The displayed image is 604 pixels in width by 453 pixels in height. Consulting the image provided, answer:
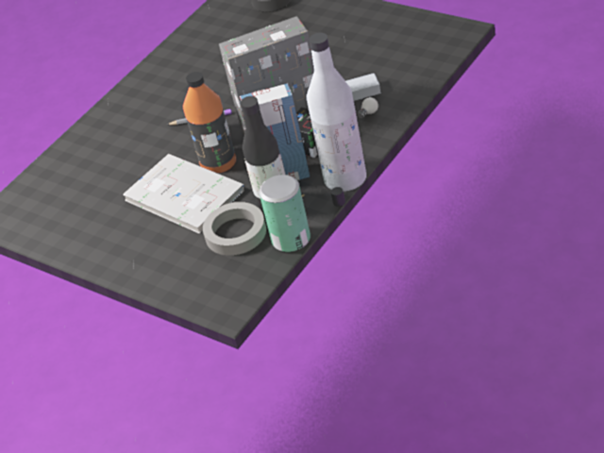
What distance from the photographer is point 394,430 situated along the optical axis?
9.186 feet

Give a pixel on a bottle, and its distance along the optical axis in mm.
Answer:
(259, 147), 2081 mm

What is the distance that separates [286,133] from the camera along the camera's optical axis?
7.100 feet

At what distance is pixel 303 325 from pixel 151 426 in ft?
1.470

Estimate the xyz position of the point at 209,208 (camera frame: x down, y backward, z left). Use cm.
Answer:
(-3.2, -220.1, 16.4)

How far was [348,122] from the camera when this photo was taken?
2.104 m

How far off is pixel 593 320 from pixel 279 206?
118.4 cm

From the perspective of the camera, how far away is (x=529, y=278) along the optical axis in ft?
10.056

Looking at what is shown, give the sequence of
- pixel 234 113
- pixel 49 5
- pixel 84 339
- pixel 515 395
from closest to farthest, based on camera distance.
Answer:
1. pixel 234 113
2. pixel 515 395
3. pixel 84 339
4. pixel 49 5

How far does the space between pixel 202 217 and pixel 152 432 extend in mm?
899

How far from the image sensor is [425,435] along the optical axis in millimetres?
2777

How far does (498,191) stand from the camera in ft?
10.865

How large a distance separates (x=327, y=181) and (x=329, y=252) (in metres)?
1.060

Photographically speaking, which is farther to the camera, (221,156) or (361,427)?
(361,427)

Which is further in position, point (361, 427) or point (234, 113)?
point (361, 427)

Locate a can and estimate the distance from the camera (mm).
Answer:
(285,212), 2042 mm

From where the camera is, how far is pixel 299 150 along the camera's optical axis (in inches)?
86.41

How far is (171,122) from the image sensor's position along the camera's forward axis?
2.427 m

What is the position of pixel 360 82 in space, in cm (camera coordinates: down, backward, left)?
(-27.4, -237.7, -11.2)
